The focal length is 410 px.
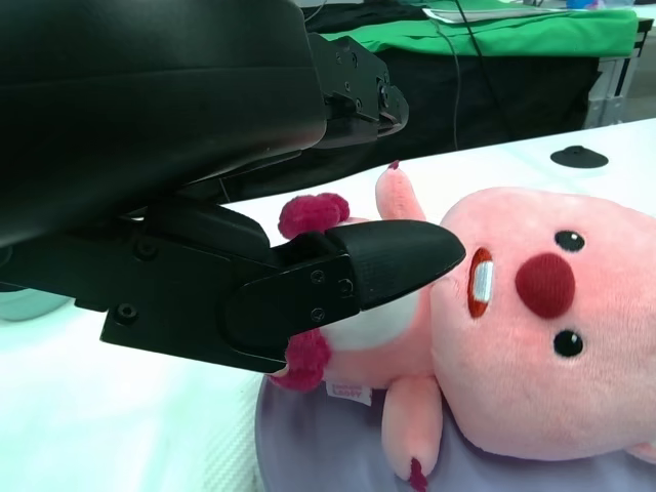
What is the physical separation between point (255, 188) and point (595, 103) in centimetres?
71.3

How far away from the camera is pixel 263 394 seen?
20.6 cm

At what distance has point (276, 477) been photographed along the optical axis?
17.3 cm

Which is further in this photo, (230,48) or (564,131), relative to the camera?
(564,131)

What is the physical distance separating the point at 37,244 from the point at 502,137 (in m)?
0.87

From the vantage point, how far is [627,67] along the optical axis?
2.575 feet

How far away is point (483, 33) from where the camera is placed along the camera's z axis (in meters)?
0.72

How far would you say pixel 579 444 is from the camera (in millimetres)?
152

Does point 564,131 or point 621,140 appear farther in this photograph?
point 564,131

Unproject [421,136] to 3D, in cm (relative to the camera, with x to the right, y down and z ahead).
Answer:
(17.2, -21.4, 79.5)

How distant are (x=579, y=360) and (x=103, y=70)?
0.17m

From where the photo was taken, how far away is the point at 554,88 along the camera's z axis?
78.2 cm

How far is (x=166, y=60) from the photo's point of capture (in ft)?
0.20

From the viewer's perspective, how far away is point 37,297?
0.30m

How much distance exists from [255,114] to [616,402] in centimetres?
16.0

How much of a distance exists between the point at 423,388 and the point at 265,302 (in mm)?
119

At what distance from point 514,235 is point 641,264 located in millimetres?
45

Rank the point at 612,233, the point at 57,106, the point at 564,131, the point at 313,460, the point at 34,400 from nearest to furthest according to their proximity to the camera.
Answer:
the point at 57,106
the point at 612,233
the point at 313,460
the point at 34,400
the point at 564,131

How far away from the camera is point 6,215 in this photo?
55 mm

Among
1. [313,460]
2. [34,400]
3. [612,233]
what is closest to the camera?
[612,233]

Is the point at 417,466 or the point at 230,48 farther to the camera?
the point at 417,466

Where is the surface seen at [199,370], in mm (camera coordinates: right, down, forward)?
(-84, 78, 254)

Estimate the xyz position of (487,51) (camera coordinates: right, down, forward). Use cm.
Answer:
(27.8, -35.2, 72.9)
